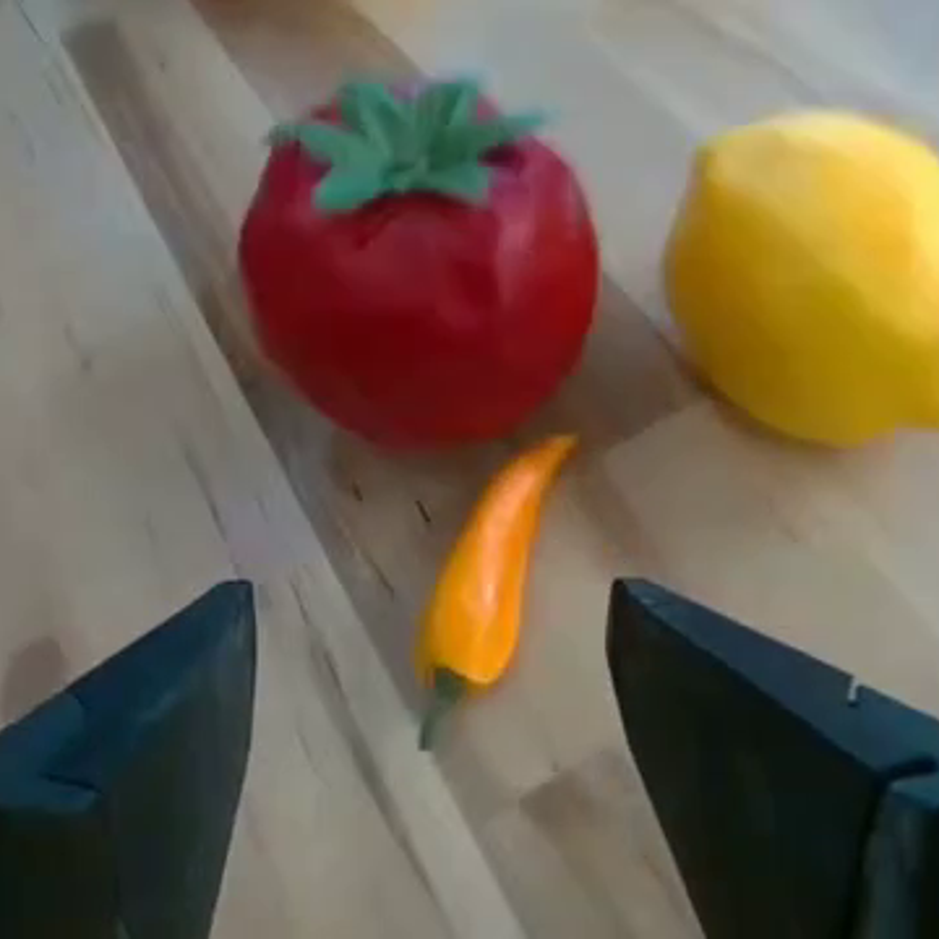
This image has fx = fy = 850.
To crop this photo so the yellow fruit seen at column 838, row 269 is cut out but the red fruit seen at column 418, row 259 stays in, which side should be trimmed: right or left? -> right
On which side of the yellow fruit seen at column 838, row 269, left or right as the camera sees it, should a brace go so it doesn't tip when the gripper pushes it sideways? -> right
